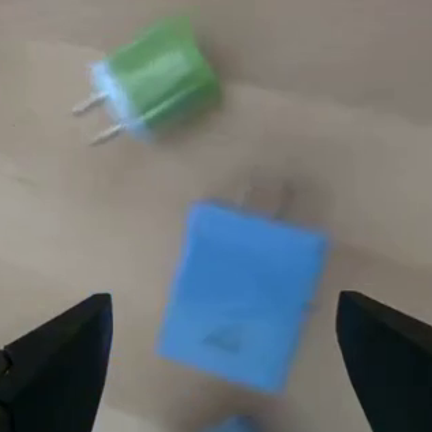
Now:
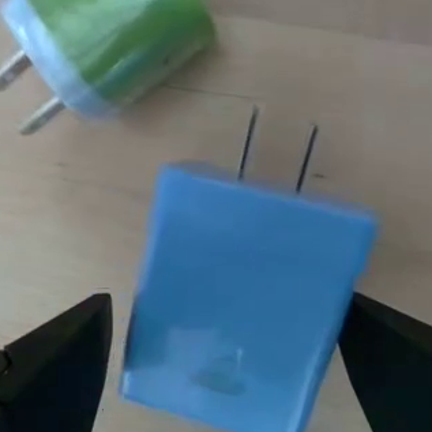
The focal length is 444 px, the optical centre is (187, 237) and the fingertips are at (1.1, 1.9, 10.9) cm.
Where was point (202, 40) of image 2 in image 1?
[212, 97]
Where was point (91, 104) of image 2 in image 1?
[141, 131]
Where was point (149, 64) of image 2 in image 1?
[178, 109]
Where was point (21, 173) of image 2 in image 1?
[86, 173]
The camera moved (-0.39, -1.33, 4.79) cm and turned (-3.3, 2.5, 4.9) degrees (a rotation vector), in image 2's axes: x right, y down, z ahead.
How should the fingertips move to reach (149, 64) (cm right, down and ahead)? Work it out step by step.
Match in image 1: (178, 109)
Lens distortion: small, but the point shifts too little to triangulate reliably
Depth ≈ 9.3 cm
Right of the camera = (x - centre x) * depth / focal length = (149 - 187) * 9.3 / 444 = -0.8 cm
Down from the camera = (y - centre y) * depth / focal length = (64 - 237) * 9.3 / 444 = -3.6 cm
From the fingertips = (right, down, depth) - fingertips = (-0.8, -3.6, 9.3) - (1.1, 1.9, 10.9) = (-1.9, -5.5, -1.6) cm
Between the fingers? no
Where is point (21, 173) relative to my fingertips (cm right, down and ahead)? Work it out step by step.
Match in image 1: (86, 173)
Lens distortion: small
With the camera's turn undone = (86, 173) rotated by (3.3, -2.5, -4.9) degrees = (58, 156)
Shift in x = 58 - 21 = 37 px
Pixels from centre = 58 - 187 = -129 px
Depth = (focal length * move right - pixels from centre * move ahead) / shift = (444 * (-0.39) - (-129) * 4.79) / 37 = (-173.16 - (-617.91)) / 37 = 444.75 / 37 = 12.0 cm
Right of the camera = (x - centre x) * depth / focal length = (21 - 187) * 12.0 / 444 = -4.5 cm
Down from the camera = (y - centre y) * depth / focal length = (173 - 237) * 12.0 / 444 = -1.7 cm
From the fingertips = (right, down, depth) - fingertips = (-4.5, -1.7, 12.0) - (1.1, 1.9, 10.9) = (-5.6, -3.6, 1.1) cm
Between the fingers? no
